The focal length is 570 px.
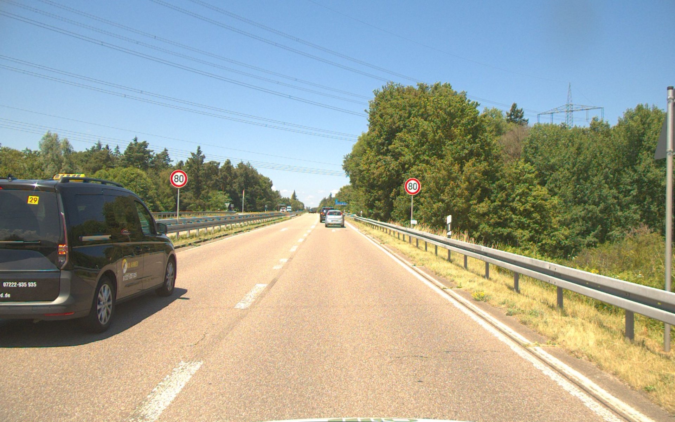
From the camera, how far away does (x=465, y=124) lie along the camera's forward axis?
139ft

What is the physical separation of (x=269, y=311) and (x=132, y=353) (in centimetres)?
285

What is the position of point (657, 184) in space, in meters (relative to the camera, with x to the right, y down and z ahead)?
(30.14, -2.15, 54.31)

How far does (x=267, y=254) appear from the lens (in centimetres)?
1909

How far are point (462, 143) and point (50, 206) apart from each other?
125 feet

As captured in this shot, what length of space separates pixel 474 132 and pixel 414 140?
15.0ft

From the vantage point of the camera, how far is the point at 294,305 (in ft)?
29.6

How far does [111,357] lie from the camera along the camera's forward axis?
584 cm

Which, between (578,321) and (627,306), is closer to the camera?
(627,306)

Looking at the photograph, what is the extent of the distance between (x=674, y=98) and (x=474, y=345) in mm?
3486

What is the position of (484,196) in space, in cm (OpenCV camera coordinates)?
(1055, -81, 4233)

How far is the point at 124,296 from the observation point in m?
7.49

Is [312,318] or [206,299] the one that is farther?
[206,299]

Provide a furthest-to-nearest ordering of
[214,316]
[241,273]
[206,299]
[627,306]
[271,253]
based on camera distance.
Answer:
[271,253] → [241,273] → [206,299] → [214,316] → [627,306]

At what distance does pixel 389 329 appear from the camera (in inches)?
293

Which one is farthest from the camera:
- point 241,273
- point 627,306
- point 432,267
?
point 432,267

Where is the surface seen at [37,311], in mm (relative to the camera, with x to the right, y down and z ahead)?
(-2837, 913, 5269)

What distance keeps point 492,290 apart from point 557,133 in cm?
5850

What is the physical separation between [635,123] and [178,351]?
5869 centimetres

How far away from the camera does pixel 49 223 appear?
563 cm

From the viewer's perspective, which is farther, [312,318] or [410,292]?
[410,292]

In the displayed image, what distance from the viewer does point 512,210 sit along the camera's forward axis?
4821 cm

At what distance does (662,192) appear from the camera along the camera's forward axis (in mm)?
55241
